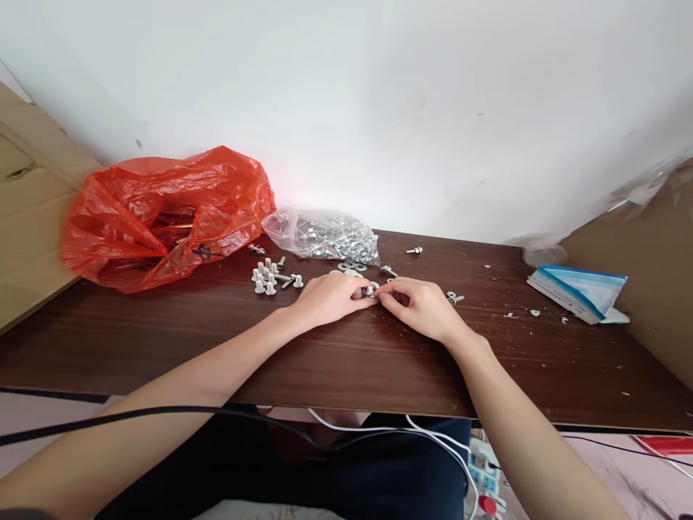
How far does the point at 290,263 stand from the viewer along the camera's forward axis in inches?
15.03

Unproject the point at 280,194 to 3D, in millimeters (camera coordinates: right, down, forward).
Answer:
(-127, -167, 447)

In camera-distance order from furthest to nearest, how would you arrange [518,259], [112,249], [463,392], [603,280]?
[518,259], [603,280], [112,249], [463,392]

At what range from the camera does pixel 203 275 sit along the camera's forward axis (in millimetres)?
329

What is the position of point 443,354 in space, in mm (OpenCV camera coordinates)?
(117, 152, 282)

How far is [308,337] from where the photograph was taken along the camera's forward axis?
0.273 metres

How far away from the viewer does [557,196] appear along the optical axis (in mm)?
435

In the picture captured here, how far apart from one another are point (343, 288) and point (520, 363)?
0.256 meters

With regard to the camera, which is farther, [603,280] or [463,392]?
[603,280]

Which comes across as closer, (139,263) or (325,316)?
(325,316)

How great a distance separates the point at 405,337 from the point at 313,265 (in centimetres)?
19.9

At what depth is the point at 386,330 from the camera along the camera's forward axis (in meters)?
0.295

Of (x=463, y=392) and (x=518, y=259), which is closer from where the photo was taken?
(x=463, y=392)

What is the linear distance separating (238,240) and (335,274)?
0.165 m

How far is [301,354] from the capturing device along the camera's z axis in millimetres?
255

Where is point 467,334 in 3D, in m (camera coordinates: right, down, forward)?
(0.129, 0.106, 0.249)

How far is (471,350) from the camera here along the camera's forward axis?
0.239 metres

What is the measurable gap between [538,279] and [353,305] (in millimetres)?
350

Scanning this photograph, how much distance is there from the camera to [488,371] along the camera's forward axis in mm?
227

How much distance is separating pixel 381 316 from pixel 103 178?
1.357ft

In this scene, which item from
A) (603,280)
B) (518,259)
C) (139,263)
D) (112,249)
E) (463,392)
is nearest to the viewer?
(463,392)

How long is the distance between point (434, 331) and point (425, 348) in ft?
0.153

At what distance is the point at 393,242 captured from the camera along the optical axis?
1.534 ft
